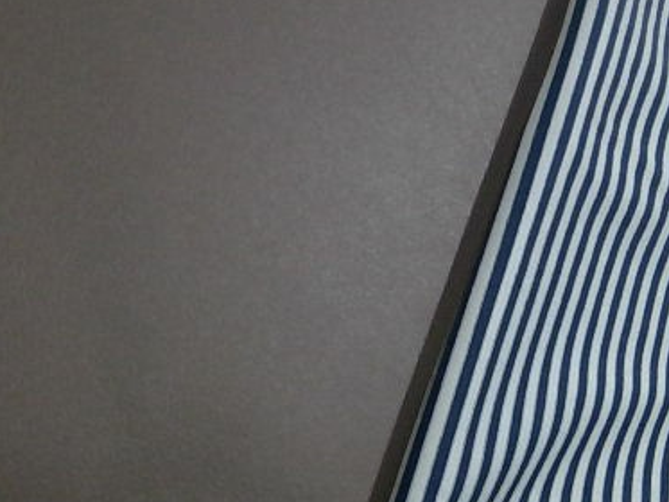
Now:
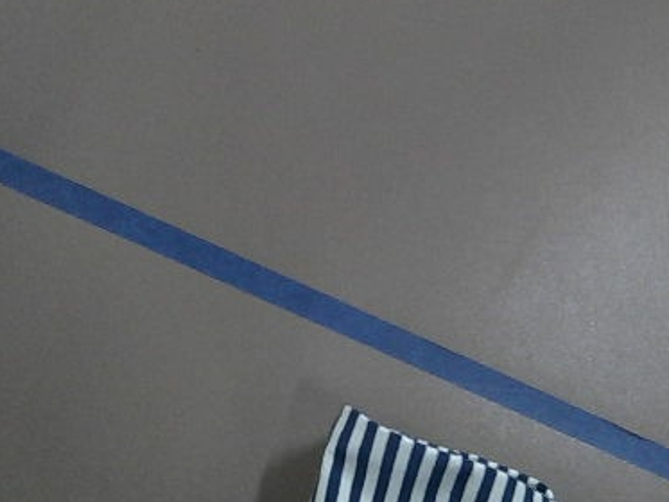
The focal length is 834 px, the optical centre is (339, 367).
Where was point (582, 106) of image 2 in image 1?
out of view
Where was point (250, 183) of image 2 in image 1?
out of view
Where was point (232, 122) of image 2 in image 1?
out of view
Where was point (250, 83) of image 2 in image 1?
out of view
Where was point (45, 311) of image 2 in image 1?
out of view
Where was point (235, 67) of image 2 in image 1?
out of view
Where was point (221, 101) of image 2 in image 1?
out of view
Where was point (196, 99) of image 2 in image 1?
out of view
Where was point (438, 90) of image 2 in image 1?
out of view
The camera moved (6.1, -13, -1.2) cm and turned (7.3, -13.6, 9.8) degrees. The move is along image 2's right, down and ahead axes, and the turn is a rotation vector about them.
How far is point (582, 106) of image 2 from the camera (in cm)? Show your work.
Same point in image 1: out of view, so can't triangulate
Depth by eye ≈ 29.8 cm
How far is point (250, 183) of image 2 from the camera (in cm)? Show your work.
Same point in image 1: out of view, so can't triangulate
Depth by eye ≈ 25.5 cm
